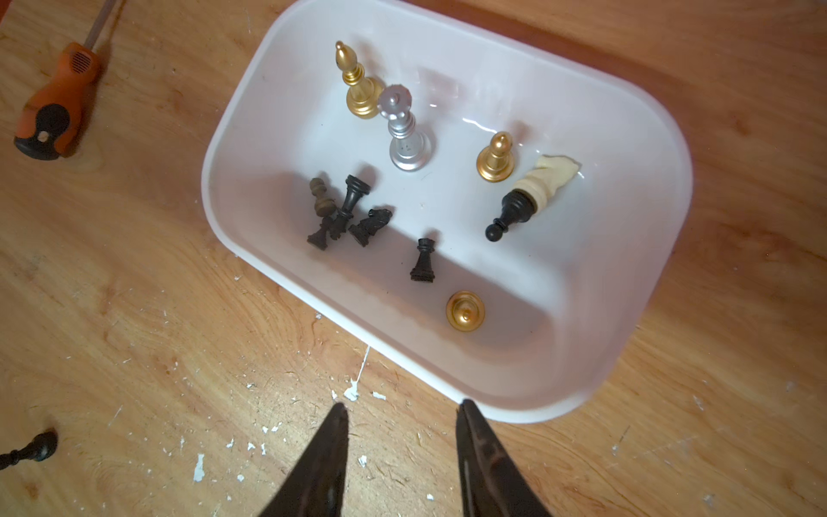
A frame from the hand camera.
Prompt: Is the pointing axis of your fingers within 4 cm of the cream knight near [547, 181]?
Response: no

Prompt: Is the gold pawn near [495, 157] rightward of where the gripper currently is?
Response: yes

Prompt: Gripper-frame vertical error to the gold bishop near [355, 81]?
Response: 9.7 cm up

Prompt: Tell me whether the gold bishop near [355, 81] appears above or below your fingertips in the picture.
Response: above

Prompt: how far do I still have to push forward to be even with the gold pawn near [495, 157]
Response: approximately 13.0 cm

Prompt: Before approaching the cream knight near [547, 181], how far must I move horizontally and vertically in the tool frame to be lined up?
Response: 9.1 cm right, 4.2 cm up

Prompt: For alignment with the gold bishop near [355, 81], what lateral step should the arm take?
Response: 3.6 cm left

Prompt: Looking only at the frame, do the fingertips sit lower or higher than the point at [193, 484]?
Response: higher

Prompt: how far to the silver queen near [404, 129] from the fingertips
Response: approximately 14.5 cm

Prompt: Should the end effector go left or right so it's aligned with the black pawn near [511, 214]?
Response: right

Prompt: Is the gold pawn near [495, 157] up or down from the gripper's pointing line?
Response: up

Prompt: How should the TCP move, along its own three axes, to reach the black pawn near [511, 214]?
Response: 6.7 cm right, 2.5 cm up, 11.6 cm forward

